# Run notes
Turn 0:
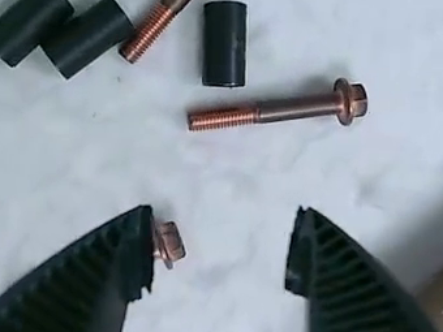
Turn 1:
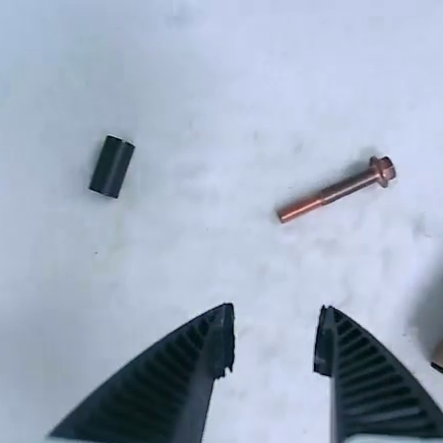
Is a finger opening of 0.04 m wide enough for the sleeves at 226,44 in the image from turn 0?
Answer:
yes
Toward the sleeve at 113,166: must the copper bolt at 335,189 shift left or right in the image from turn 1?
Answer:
left
